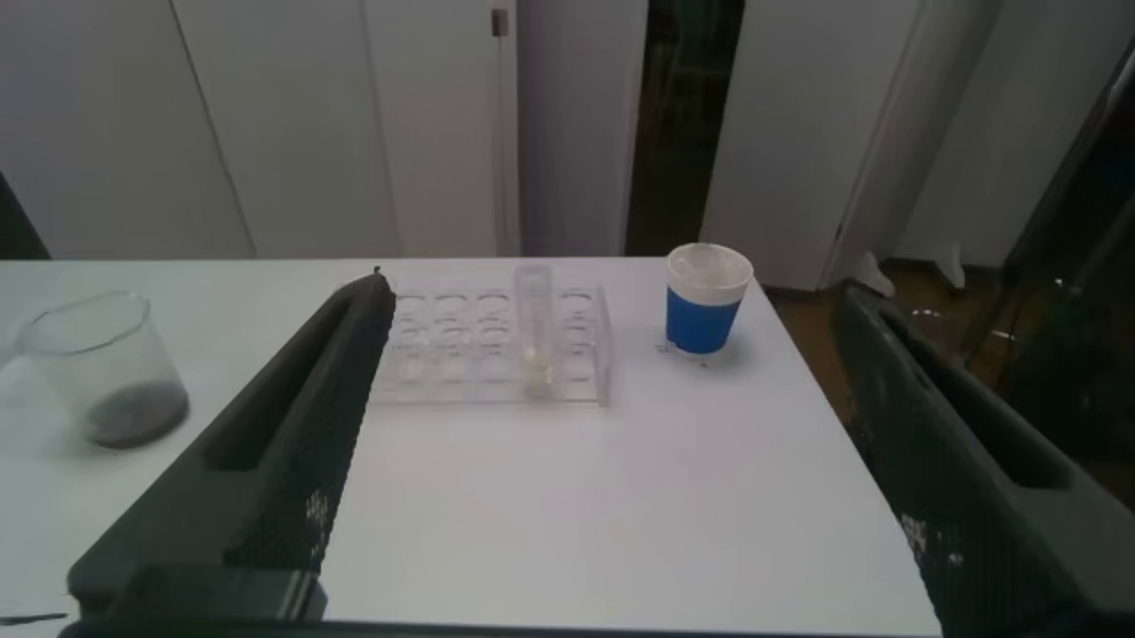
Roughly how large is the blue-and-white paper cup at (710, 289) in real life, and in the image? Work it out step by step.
True size ≈ 10.2 cm
Edges: (710, 243), (710, 351)
Size in pixels = 351 - 243 = 108 px
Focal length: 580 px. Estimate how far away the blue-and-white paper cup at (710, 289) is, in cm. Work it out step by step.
Depth = focal length × true size / size in pixels = 580 × 10.2 / 108 = 54.8 cm
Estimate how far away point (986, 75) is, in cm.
166.0
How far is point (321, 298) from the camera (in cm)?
62.1
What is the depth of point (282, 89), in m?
1.308
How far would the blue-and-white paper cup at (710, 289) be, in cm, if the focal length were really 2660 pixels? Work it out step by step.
Depth = focal length × true size / size in pixels = 2660 × 10.2 / 108 = 251.2 cm
